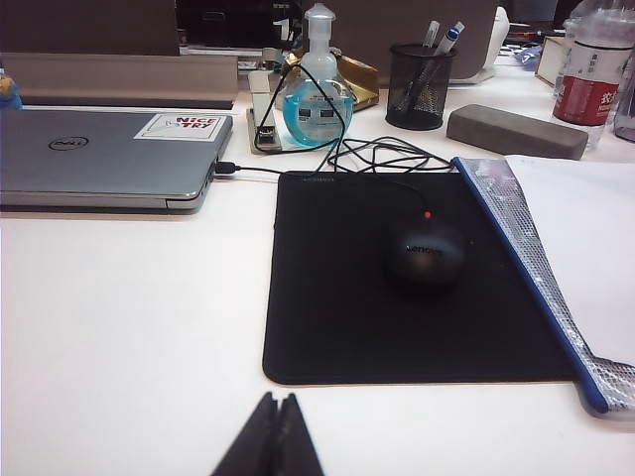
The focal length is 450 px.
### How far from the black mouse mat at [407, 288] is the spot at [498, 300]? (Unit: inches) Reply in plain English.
The real-world distance between the spot at [498, 300] and the black mouse mat at [407, 288] is approximately 2.6 inches.

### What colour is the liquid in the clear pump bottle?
Bright turquoise blue

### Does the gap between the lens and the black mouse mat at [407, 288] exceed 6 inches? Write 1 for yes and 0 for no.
1

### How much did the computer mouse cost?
The photo can't show what the mouse cost.

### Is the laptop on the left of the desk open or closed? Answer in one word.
Closed

